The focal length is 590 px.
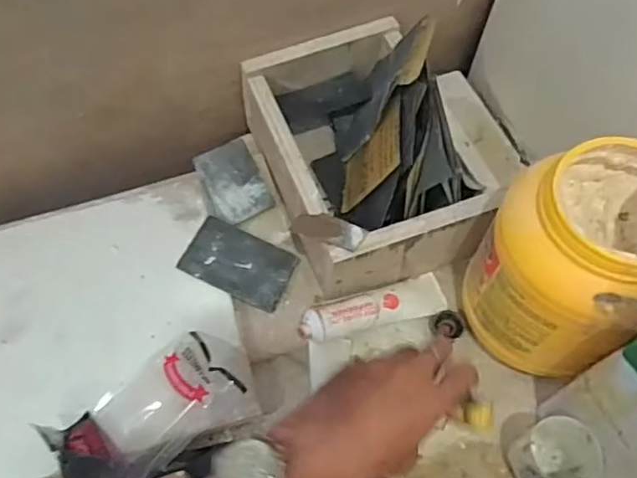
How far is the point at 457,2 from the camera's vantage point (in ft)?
2.524

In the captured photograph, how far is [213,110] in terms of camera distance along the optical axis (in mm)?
764

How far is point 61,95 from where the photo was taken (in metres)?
0.629

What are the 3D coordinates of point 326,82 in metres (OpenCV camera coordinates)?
(0.008, -0.198, 0.748)

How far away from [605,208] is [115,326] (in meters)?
0.492

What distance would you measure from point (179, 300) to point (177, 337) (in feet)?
0.133

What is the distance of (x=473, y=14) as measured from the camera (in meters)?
0.791

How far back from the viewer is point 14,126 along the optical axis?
664mm

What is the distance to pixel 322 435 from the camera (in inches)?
15.56

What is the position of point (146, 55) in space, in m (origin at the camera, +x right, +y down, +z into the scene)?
(-0.190, -0.202, 0.634)

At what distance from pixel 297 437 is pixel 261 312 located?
0.855 ft

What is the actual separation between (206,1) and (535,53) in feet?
1.315

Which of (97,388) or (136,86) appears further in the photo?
(136,86)

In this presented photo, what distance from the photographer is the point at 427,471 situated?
1.915 ft

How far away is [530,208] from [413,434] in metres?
0.212

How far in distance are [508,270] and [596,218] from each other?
0.096 meters

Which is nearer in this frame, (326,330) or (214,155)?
(326,330)

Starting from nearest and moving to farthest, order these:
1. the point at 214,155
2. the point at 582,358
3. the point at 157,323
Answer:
the point at 582,358, the point at 157,323, the point at 214,155

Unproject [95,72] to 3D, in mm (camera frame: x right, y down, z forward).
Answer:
(-241, -180, 616)

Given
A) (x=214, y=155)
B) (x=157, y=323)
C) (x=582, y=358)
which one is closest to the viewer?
(x=582, y=358)

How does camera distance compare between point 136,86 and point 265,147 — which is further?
point 265,147

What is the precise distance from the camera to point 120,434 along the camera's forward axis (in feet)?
1.824

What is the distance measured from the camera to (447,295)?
2.231 ft
